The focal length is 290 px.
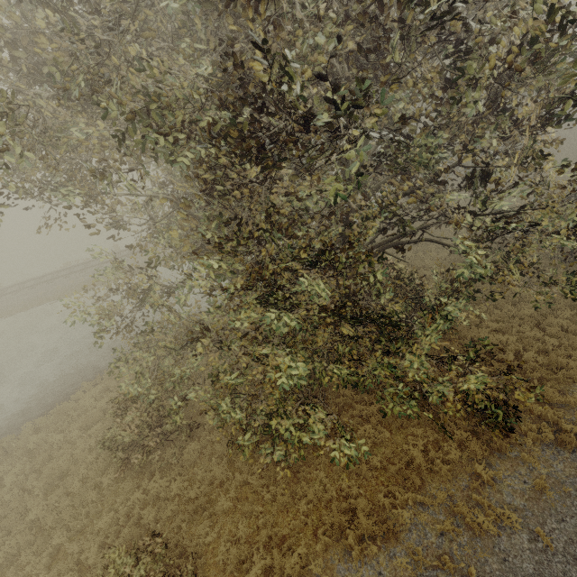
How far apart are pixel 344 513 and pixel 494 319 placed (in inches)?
426

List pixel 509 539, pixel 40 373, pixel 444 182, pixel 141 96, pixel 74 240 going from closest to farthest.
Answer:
pixel 141 96 < pixel 444 182 < pixel 509 539 < pixel 40 373 < pixel 74 240

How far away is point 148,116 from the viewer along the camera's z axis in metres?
4.03

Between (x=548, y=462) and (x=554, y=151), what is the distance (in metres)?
34.8

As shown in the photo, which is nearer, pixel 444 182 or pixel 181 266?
pixel 444 182

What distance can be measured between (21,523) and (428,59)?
1829 centimetres

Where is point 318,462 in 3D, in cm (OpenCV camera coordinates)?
(106, 612, 1017)

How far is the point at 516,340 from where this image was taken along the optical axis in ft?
41.5

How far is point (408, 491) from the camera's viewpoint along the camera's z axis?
29.5 feet

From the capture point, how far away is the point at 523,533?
7664mm

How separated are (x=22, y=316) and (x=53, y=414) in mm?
15327

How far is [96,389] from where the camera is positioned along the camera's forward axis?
577 inches

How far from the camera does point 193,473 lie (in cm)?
1071

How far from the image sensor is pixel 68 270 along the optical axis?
2748 centimetres

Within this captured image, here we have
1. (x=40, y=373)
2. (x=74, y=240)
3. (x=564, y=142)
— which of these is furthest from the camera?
(x=74, y=240)

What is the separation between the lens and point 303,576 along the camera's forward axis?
7.84 metres

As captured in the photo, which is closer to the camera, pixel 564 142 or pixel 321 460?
pixel 321 460

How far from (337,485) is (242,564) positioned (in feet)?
11.4

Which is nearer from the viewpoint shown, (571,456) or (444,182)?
(444,182)

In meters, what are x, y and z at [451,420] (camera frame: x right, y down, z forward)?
(5.86, 4.76, 10.39)

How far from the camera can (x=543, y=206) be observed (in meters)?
7.35

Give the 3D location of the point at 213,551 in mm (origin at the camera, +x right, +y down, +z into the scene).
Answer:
(-2281, 7964, 8742)

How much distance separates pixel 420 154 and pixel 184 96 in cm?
467
